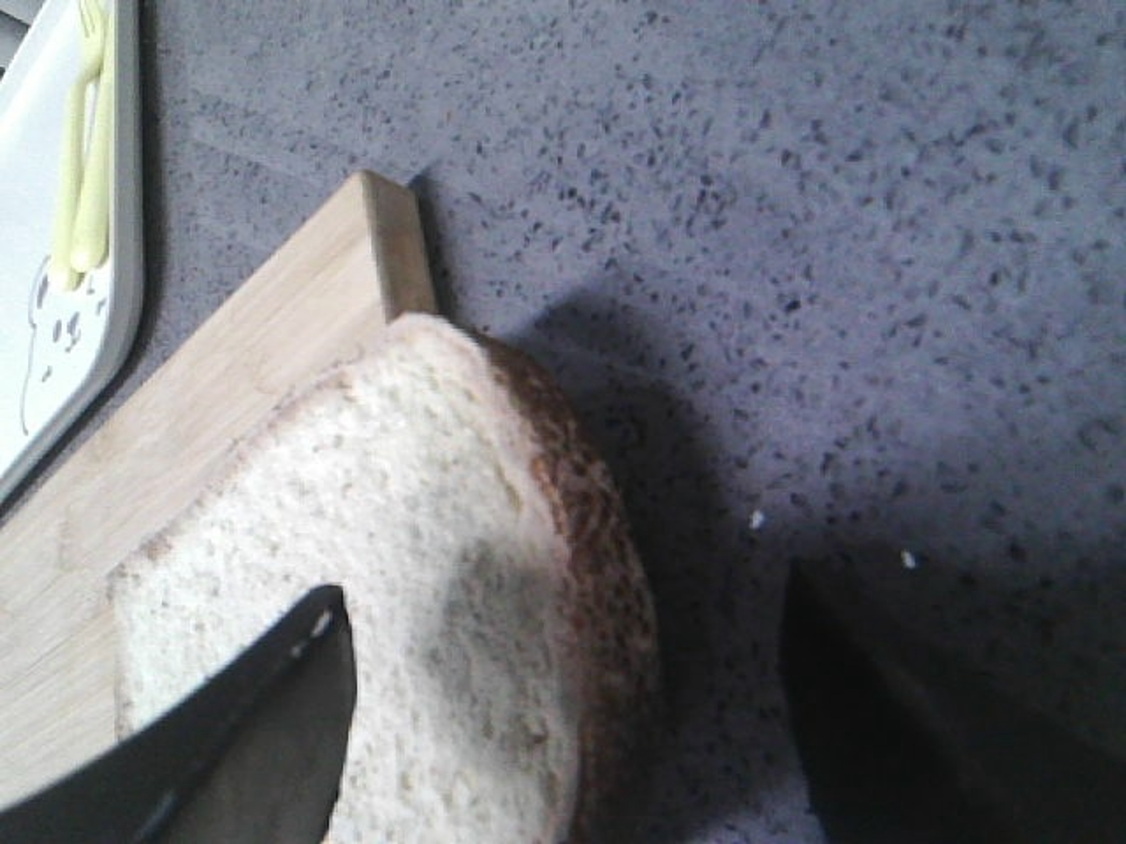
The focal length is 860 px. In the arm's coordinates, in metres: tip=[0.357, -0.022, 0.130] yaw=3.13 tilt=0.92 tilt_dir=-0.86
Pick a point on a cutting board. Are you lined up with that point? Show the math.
Cutting board: pixel (310, 312)
Spot straight below the gripper: (579, 639)
Error right in the picture ≈ -0.097 m
Error up in the picture ≈ 0.080 m
Picture right, in the arm's axes = (cos(yaw), sin(yaw)) = (cos(3.13), sin(3.13)) = (-1.000, 0.012)
Picture up, in the arm's axes = (-sin(yaw), cos(yaw)) = (-0.012, -1.000)
Move = error right × picture right + error up × picture up = -0.097 × (-1.000, 0.012) + 0.080 × (-0.012, -1.000) = (0.096, -0.081) m
Target = tip + move = (0.357, -0.022) + (0.096, -0.081) = (0.453, -0.103) m
Length of the move = √(0.096² + (-0.081)²) = 0.126 m
Lined up (within 0.02 m)? 0.126 ≥ 0.02, so no
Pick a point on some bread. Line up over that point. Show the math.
Bread: pixel (431, 482)
Spot straight below the gripper: (579, 639)
Error right in the picture ≈ -0.028 m
Error up in the picture ≈ 0.026 m
Picture right, in the arm's axes = (cos(yaw), sin(yaw)) = (cos(3.13), sin(3.13)) = (-1.000, 0.012)
Picture up, in the arm's axes = (-sin(yaw), cos(yaw)) = (-0.012, -1.000)
Move = error right × picture right + error up × picture up = -0.028 × (-1.000, 0.012) + 0.026 × (-0.012, -1.000) = (0.028, -0.026) m
Target = tip + move = (0.357, -0.022) + (0.028, -0.026) = (0.385, -0.048) m
Length of the move = √(0.028² + (-0.026)²) = 0.038 m
Lined up to begin with (within 0.02 m)? 0.038 ≥ 0.02, so no
